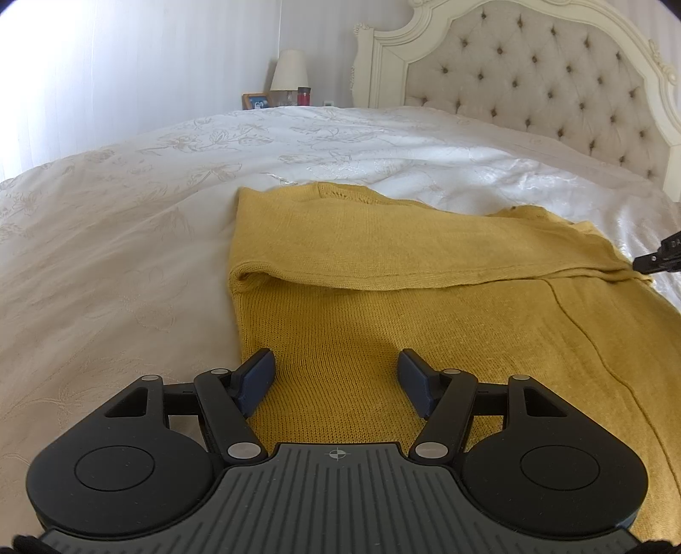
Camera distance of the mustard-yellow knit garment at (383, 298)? 17.2 centimetres
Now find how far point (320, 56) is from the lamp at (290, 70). 22.6 centimetres
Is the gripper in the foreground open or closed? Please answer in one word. Open
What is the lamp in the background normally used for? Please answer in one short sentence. It is normally used to provide light.
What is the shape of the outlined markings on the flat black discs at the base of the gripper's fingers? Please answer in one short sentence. The markings are round.
